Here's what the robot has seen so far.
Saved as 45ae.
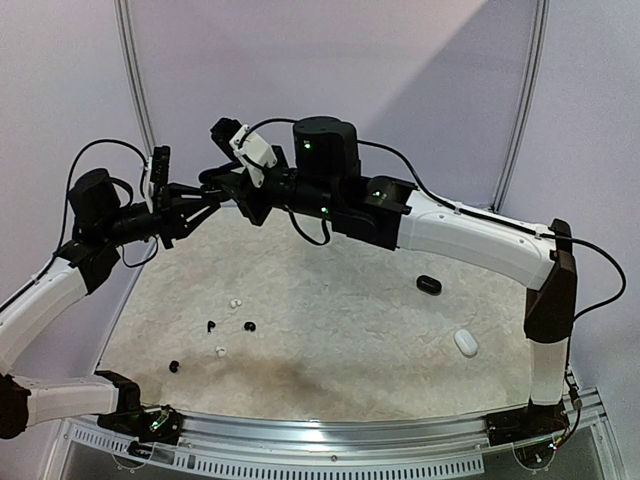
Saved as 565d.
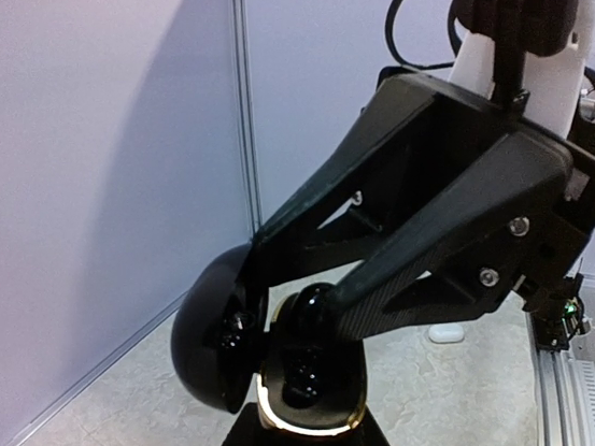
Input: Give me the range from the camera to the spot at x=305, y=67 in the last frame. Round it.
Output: 0.85 meters
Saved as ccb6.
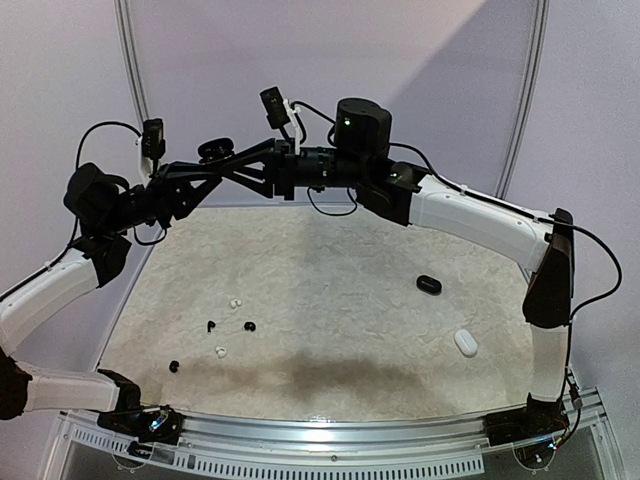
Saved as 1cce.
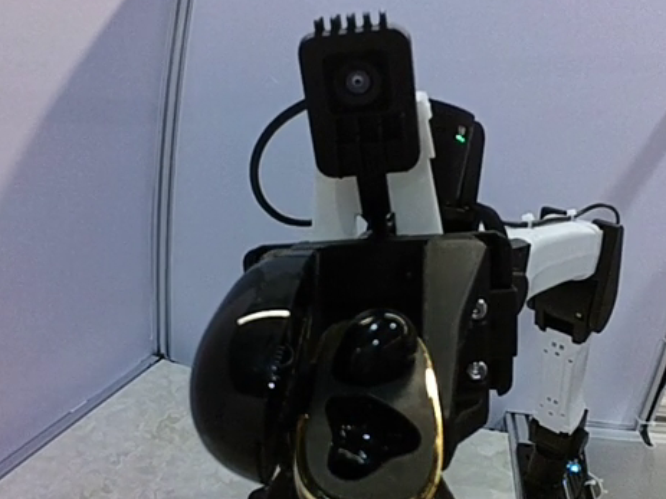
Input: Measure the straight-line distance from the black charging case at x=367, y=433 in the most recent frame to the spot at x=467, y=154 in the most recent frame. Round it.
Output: 0.20 meters
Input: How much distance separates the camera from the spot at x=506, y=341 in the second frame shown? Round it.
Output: 0.57 meters
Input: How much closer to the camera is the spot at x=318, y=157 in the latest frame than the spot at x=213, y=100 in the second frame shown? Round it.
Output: 0.68 meters
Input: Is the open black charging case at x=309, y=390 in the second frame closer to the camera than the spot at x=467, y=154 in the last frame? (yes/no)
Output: yes
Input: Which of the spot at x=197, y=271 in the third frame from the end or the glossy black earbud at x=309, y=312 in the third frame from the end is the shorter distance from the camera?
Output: the glossy black earbud at x=309, y=312 in the third frame from the end
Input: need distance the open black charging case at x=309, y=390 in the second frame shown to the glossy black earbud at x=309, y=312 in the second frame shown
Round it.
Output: 0.02 meters
